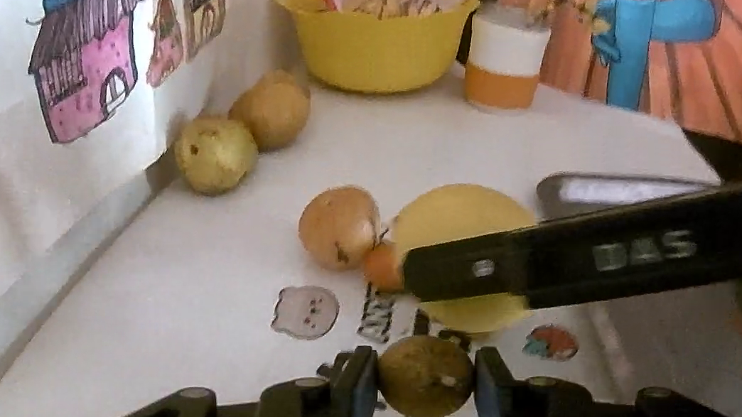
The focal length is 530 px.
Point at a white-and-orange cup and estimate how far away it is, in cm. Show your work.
Position in the image: (505, 55)
Edge pixels: (469, 53), (540, 65)
Apparent size = √((540 − 469)² + (65 − 53)²) = 72 px
Real size ≈ 7.4 cm
Distance = focal length × real size / apparent size = 530 × 7.4 / 72 = 54.5 cm
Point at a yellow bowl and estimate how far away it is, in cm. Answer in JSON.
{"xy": [355, 52], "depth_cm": 47.5}
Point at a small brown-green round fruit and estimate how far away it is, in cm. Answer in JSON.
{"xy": [426, 376], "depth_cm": 12.8}
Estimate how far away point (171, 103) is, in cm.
30.7
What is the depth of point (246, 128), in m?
0.375
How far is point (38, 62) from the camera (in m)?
0.181
